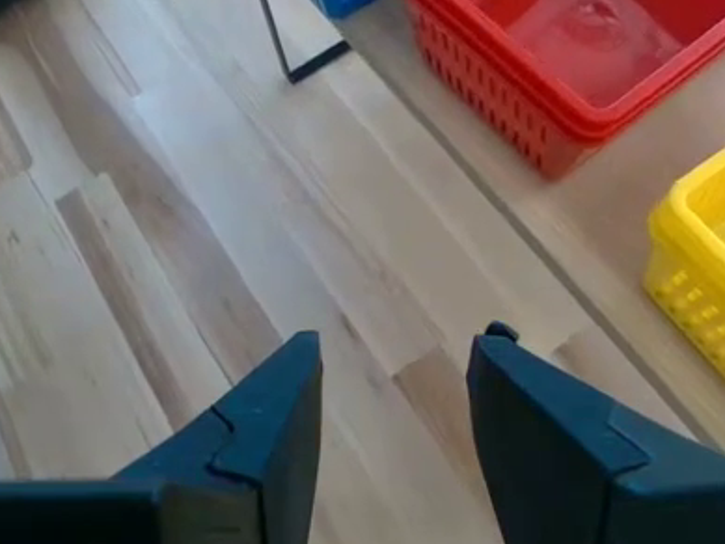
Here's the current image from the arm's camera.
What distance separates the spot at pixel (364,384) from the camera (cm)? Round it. 38
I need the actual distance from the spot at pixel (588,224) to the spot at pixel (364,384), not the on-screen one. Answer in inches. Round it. 7
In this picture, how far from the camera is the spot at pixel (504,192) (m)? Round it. 0.26
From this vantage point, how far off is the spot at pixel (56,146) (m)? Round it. 0.45
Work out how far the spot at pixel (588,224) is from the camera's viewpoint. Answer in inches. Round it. 10
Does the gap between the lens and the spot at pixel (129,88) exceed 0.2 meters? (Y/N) Y
